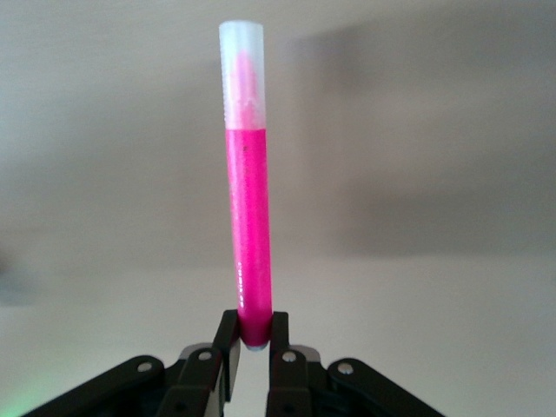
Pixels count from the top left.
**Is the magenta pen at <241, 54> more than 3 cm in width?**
No.

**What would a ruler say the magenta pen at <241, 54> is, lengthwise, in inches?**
5.0 in.

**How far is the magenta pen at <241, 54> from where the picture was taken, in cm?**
11.2 cm.

